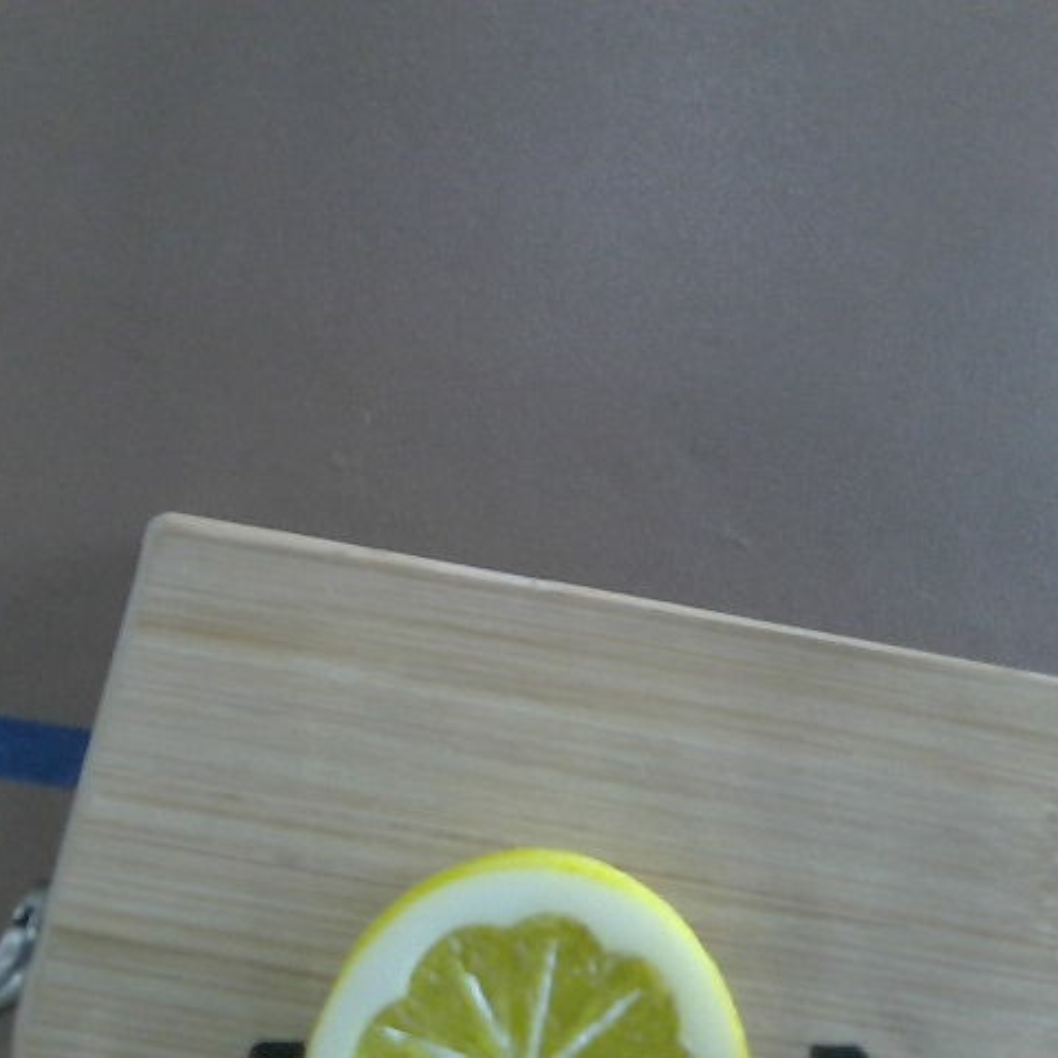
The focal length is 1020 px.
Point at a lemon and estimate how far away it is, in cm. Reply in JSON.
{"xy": [532, 979], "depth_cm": 13.3}
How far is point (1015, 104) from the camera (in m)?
0.21
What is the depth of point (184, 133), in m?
0.20
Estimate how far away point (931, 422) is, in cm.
19.8
